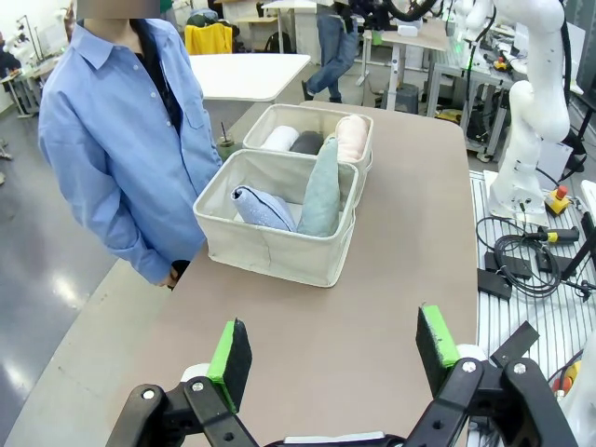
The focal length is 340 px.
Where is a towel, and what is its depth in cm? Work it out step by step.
Pixel: (319, 219)
Edges: (307, 183), (339, 191)
Apparent span = sqrt((339 - 307)**2 + (191 - 183)**2) = 33 px
Physical span ~ 6.4 cm
Depth = focal length * physical span / apparent span = 340 * 6.4 / 33 = 65.9 cm
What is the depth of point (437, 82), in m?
1.971
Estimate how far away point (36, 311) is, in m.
1.588
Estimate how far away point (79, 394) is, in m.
1.258
